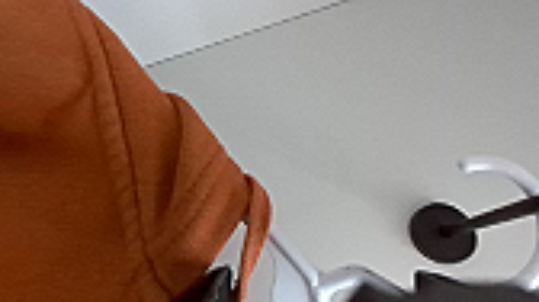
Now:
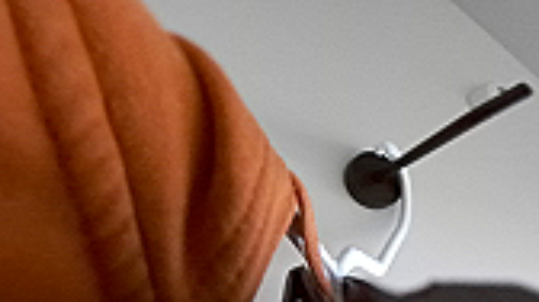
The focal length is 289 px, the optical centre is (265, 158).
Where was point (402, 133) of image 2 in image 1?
[499, 181]
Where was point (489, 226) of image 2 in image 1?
out of view
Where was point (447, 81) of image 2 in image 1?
out of view
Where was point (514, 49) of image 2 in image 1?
out of view
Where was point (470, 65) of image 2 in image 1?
out of view
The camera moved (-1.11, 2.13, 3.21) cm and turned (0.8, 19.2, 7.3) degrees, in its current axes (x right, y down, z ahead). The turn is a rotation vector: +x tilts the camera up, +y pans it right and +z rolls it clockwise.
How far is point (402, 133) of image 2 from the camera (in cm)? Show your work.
In image 1: (499, 181)
Lens distortion: small
Corrected for the turn = (499, 181) rotated by (-0.8, -19.2, -7.3) degrees = (370, 161)
Parallax in x = 370 − 402 = -32 px
Pixels from centre = 370 − 265 = 105 px
Depth = (focal length × move right − pixels from centre × move ahead) ÷ parallax = (289 × (-1.11) − 105 × 3.21) ÷ (-32) = (-320.79 − 337.05) ÷ (-32) = -657.84 ÷ (-32) = 20.6 cm
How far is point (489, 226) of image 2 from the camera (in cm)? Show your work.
In image 1: out of view, so can't triangulate
Depth ≈ 20.5 cm
